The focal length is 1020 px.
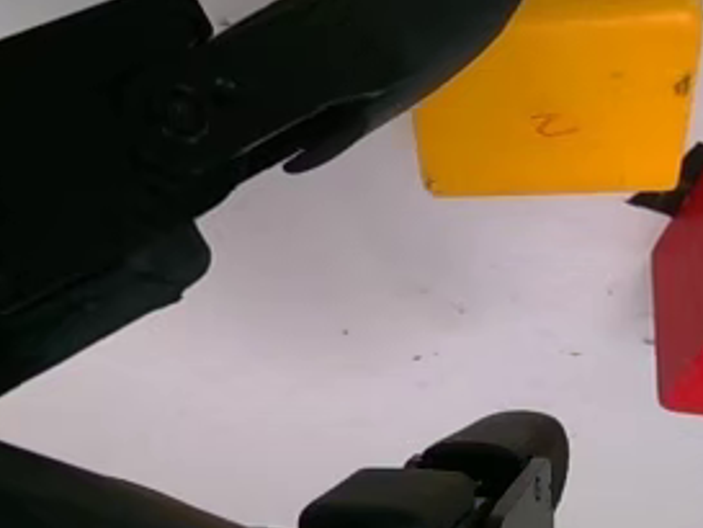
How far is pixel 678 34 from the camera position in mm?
168

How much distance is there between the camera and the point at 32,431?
47.9 centimetres

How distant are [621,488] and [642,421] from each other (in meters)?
0.075

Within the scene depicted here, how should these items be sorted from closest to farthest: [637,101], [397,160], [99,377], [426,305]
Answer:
[637,101] < [397,160] < [426,305] < [99,377]

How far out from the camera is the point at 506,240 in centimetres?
30.3

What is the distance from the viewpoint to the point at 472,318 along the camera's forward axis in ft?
1.131

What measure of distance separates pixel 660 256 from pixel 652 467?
0.176m

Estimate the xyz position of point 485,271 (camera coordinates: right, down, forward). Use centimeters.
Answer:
(4.1, 0.3, 32.0)

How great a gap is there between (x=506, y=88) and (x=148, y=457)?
36.0 centimetres

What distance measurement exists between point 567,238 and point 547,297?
34 millimetres

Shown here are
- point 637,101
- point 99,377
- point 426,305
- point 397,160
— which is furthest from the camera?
point 99,377

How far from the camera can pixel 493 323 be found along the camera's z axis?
34.5 centimetres

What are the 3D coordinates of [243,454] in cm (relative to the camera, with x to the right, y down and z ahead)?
(-5.2, 9.1, 47.6)

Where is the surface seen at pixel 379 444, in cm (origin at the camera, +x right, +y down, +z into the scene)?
(1.2, 8.0, 44.6)

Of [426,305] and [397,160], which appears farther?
[426,305]

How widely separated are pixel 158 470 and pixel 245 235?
0.767 feet

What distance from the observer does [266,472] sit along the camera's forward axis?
0.495 m

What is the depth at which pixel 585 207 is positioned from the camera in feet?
0.933

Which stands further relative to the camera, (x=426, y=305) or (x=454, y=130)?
(x=426, y=305)

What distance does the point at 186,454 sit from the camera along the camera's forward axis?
0.485 metres

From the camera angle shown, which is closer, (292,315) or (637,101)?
(637,101)

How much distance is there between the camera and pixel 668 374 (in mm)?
272

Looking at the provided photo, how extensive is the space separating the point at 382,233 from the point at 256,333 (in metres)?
0.085
